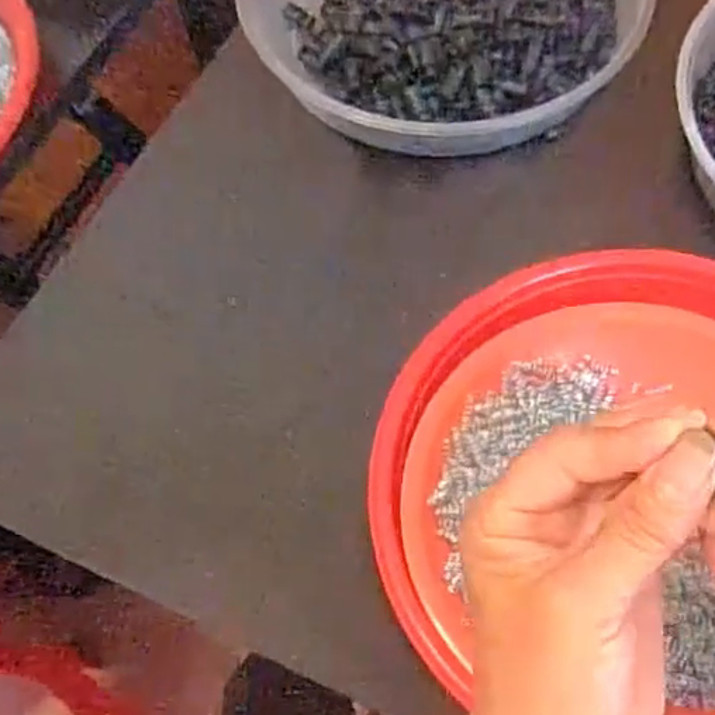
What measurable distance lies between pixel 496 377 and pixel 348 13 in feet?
0.856

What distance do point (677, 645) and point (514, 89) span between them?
30.8 cm

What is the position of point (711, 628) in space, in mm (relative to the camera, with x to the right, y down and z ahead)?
(145, 111, 311)

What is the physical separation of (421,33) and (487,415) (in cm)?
23.4

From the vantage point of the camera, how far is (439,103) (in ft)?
1.521

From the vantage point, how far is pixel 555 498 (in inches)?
8.78

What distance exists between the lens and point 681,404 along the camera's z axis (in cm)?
37.8

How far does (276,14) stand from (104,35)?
114 mm

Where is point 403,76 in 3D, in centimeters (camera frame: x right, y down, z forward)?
(2.8, -15.2, 46.9)

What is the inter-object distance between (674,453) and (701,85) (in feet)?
1.080

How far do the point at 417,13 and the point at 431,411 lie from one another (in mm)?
248

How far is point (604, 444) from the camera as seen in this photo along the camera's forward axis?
21.4 cm

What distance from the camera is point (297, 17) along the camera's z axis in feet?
1.736

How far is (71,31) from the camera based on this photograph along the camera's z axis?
53.2cm

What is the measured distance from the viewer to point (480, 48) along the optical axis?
46.7 centimetres

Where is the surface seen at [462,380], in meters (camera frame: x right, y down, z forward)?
(0.049, 0.013, 0.371)

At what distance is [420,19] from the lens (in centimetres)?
48.1

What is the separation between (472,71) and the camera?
464 millimetres
